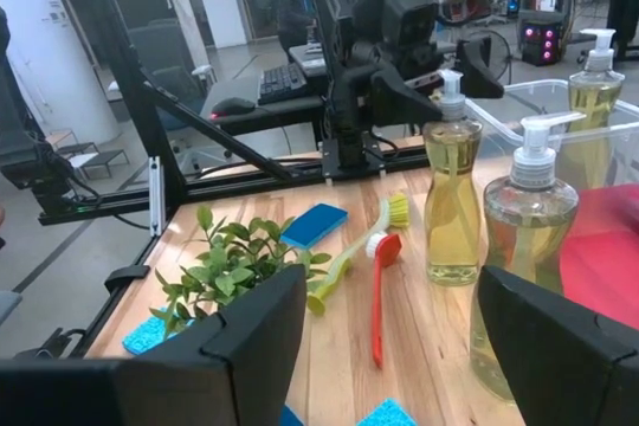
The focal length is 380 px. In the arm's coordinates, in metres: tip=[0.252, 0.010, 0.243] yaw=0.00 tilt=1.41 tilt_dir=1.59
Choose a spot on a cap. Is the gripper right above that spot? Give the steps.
Cap: at (534, 176)
Where the gripper would land: below the picture
Offset right in the picture ≈ 0.104 m
Offset up in the picture ≈ 0.149 m
Picture right, in the arm's axes = (cos(yaw), sin(yaw)) = (cos(0.00), sin(0.00)) = (1.000, 0.000)
Picture up, in the arm's axes = (-sin(yaw), cos(yaw)) = (0.000, 1.000)
Move = offset right × picture right + offset up × picture up = 0.104 × (1.000, 0.000) + 0.149 × (0.000, 1.000) = (0.104, 0.149) m
Goal = tip + move = (0.252, 0.010) + (0.104, 0.149) = (0.356, 0.159) m
Length of the move = √(0.104² + 0.149²) = 0.182 m
Lined up (within 0.02 m)? 0.182 ≥ 0.02, so no
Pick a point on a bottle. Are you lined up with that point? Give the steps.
Bottle: at (454, 134)
Where the gripper would land: below the picture
Offset right in the picture ≈ 0.079 m
Offset up in the picture ≈ 0.279 m
Picture right, in the arm's axes = (cos(yaw), sin(yaw)) = (cos(0.00), sin(0.00)) = (1.000, 0.000)
Picture up, in the arm's axes = (-sin(yaw), cos(yaw)) = (0.000, 1.000)
Move = offset right × picture right + offset up × picture up = 0.079 × (1.000, 0.000) + 0.279 × (0.000, 1.000) = (0.079, 0.279) m
Goal = tip + move = (0.252, 0.010) + (0.079, 0.279) = (0.331, 0.289) m
Length of the move = √(0.079² + 0.279²) = 0.290 m
Lined up (within 0.02 m)? 0.290 ≥ 0.02, so no
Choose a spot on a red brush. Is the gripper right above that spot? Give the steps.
Red brush: at (383, 244)
Where the gripper would land: below the picture
Offset right in the picture ≈ 0.000 m
Offset up in the picture ≈ 0.352 m
Picture right, in the arm's axes = (cos(yaw), sin(yaw)) = (cos(0.00), sin(0.00)) = (1.000, 0.000)
Picture up, in the arm's axes = (-sin(yaw), cos(yaw)) = (0.000, 1.000)
Move = offset right × picture right + offset up × picture up = 0.000 × (1.000, 0.000) + 0.352 × (0.000, 1.000) = (0.000, 0.352) m
Goal = tip + move = (0.252, 0.010) + (0.000, 0.352) = (0.252, 0.362) m
Length of the move = √(0.000² + 0.352²) = 0.352 m
Lined up (within 0.02 m)? 0.352 ≥ 0.02, so no
